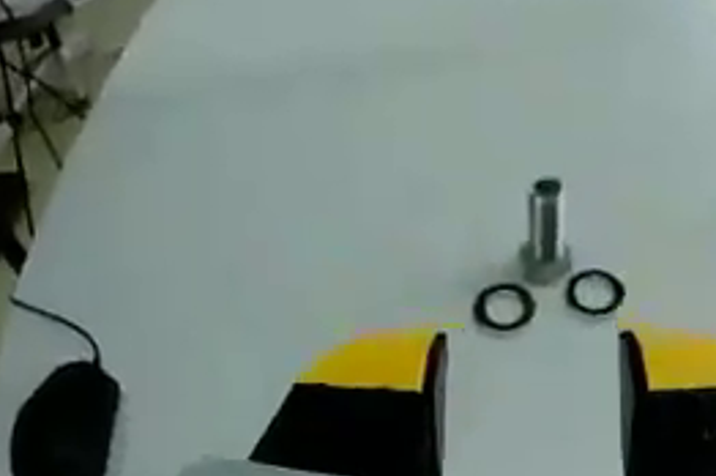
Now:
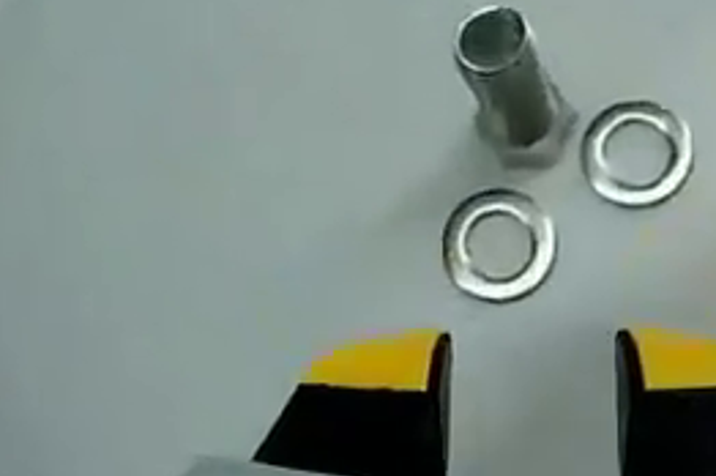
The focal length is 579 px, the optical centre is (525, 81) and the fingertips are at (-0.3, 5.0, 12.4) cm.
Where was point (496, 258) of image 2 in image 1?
[502, 317]
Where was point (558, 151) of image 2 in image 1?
[555, 279]
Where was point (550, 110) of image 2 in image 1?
[557, 247]
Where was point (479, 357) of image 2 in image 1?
[475, 372]
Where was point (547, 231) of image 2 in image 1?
[536, 312]
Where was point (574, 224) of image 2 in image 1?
[552, 313]
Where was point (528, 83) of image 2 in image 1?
[556, 219]
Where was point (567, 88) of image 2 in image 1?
[572, 255]
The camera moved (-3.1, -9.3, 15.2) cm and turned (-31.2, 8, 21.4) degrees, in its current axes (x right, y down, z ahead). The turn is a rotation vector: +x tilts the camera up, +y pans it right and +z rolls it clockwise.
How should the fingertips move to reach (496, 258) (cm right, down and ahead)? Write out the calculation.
Same point in image 1: (502, 317)
Lens distortion: small
With the camera's turn undone = (502, 317) rotated by (31.2, -8, -21.4) degrees = (450, 4)
Shift in y = 4 − 258 = -254 px
Pixels from centre = 4 − 81 = -77 px
Depth = (focal length × move down − pixels from centre × move ahead) ÷ shift = (579 × (-9.3) − (-77) × 15.2) ÷ (-254) = (-5384.7 − (-1170.4)) ÷ (-254) = -4214.3 ÷ (-254) = 16.6 cm
Right of the camera = (x − centre x) × depth ÷ focal length = (496 − 525) × 16.6 ÷ 579 = -0.8 cm
Down from the camera = (y − centre y) × depth ÷ focal length = (258 − 81) × 16.6 ÷ 579 = 5.1 cm
Offset = (right, down, depth) − fingertips = (-0.8, 5.1, 16.6) − (-0.3, 5.0, 12.4) = (-0.5, 0.1, 4.2) cm
Between the fingers? no
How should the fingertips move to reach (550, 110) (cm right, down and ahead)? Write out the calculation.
Same point in image 1: (557, 247)
Lens distortion: small
With the camera's turn undone = (557, 247) rotated by (31.2, -8, -21.4) degrees = (474, -77)
Shift in y = -77 − 110 = -187 px
Pixels from centre = -77 − 81 = -158 px
Depth = (focal length × move down − pixels from centre × move ahead) ÷ shift = (579 × (-9.3) − (-158) × 15.2) ÷ (-187) = (-5384.7 − (-2401.6)) ÷ (-187) = -2983.1 ÷ (-187) = 16.0 cm
Right of the camera = (x − centre x) × depth ÷ focal length = (550 − 525) × 16.0 ÷ 579 = 0.7 cm
Down from the camera = (y − centre y) × depth ÷ focal length = (110 − 81) × 16.0 ÷ 579 = 0.8 cm
Offset = (right, down, depth) − fingertips = (0.7, 0.8, 16.0) − (-0.3, 5.0, 12.4) = (1.0, -4.2, 3.6) cm
Between the fingers? no
